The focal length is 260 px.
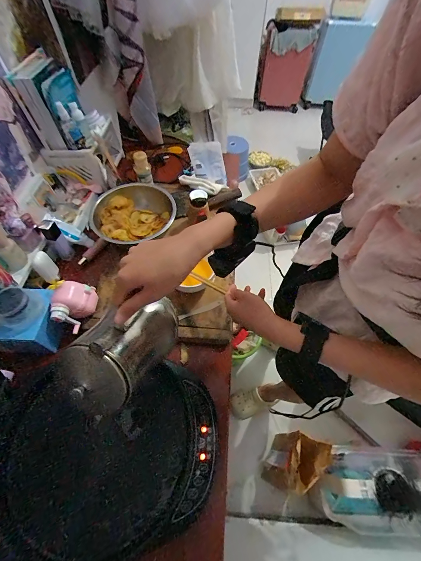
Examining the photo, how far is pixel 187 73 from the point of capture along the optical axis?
108.0 cm

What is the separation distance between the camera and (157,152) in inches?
38.08

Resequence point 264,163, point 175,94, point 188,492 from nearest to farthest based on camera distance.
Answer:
point 188,492 < point 175,94 < point 264,163

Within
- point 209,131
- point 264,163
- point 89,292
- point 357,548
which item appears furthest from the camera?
point 264,163

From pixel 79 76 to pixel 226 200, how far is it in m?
0.875

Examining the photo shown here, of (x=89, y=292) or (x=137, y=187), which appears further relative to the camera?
(x=137, y=187)

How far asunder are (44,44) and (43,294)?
2.753 ft

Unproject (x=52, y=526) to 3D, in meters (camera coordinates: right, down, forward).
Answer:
(-0.230, 0.358, 0.373)

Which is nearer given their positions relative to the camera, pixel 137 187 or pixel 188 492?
pixel 188 492

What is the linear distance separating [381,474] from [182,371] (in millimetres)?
781

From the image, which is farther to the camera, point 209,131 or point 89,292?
point 209,131

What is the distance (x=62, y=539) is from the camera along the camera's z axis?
36.5 centimetres

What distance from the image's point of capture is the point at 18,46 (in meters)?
0.631

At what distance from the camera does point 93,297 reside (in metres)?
0.573

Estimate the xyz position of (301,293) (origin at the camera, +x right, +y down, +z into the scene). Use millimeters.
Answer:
(187, 27, 524)

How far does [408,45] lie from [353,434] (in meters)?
1.298

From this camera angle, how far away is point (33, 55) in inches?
25.73

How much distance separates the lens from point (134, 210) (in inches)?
28.68

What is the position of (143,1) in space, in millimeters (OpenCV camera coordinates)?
(-182, -753, 691)

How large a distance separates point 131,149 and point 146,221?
46.9 centimetres

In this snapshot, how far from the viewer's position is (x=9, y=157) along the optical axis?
25.27 inches

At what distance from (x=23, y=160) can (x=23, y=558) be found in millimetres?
824

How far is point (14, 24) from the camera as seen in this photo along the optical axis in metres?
0.606
